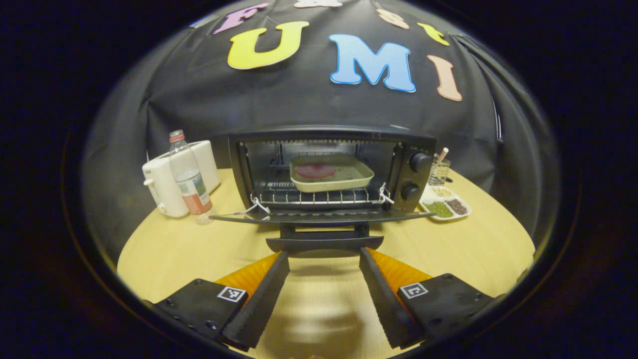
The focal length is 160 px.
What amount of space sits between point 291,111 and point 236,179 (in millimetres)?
376

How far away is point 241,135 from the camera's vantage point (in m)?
0.22

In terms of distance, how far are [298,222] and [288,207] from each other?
0.506 feet

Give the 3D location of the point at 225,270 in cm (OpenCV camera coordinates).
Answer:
(-16.2, 17.5, 19.9)

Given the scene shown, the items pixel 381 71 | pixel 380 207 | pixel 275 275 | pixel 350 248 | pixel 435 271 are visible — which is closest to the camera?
pixel 275 275

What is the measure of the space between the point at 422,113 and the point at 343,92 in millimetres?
353

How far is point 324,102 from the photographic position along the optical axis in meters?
0.50

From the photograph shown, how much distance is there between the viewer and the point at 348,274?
0.669 ft

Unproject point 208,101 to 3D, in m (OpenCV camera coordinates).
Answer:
(-0.440, -0.359, 0.447)

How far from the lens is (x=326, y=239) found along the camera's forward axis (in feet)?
0.45

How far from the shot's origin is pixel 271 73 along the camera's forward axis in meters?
0.43

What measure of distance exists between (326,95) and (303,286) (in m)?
0.60

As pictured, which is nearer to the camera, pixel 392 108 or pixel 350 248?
pixel 350 248

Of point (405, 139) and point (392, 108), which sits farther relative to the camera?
point (392, 108)

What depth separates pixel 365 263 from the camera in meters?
0.12

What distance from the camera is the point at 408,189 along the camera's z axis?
0.26m

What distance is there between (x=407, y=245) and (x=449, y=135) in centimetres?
68.0

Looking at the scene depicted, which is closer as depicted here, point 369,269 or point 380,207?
point 369,269

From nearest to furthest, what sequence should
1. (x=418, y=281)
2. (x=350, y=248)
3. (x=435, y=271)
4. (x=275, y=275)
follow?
1. (x=418, y=281)
2. (x=275, y=275)
3. (x=350, y=248)
4. (x=435, y=271)

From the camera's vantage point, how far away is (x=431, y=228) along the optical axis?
0.913ft

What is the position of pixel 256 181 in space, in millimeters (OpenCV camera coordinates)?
(-123, 0, 300)

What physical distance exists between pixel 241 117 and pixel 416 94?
710 mm

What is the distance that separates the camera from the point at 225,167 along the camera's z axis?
0.60m
